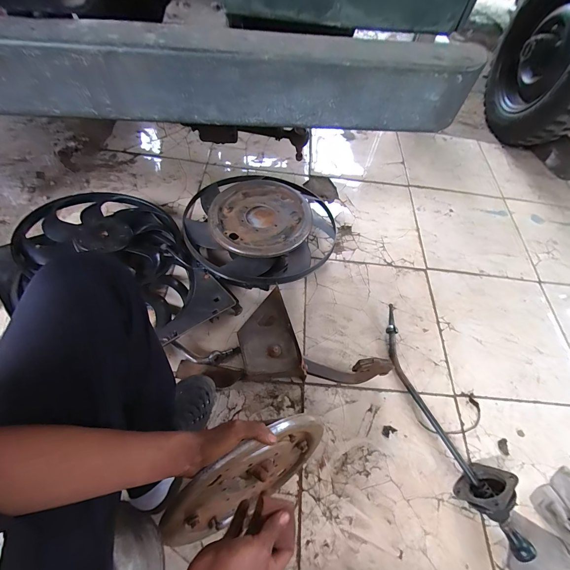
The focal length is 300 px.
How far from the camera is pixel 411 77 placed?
0.413 metres

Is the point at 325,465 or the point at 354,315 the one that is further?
the point at 354,315

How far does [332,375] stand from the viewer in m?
0.704

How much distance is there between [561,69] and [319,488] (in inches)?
55.78

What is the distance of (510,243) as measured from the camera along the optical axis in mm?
996

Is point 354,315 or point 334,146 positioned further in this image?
point 334,146

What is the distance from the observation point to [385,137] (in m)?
1.163

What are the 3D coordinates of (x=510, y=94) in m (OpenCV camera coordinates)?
(0.882, -0.745, 1.159)

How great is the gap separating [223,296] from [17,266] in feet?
1.464

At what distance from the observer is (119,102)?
412mm

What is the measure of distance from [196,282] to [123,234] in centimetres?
21.3

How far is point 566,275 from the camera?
0.961 m

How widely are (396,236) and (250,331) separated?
599mm

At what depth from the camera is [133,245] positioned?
2.529 ft

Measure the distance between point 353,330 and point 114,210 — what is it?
0.748 metres

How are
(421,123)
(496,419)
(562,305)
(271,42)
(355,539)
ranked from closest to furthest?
1. (271,42)
2. (421,123)
3. (355,539)
4. (496,419)
5. (562,305)

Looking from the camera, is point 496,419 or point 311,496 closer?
point 311,496

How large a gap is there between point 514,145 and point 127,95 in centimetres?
146.3

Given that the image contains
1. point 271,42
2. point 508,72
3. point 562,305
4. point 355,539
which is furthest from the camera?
point 508,72

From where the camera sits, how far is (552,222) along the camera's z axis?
1049 millimetres

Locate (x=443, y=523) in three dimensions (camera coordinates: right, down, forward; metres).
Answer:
(0.331, 0.500, 0.621)

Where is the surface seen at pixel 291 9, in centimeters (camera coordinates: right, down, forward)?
(0.8, -35.5, 38.1)

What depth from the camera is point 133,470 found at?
1.172 feet
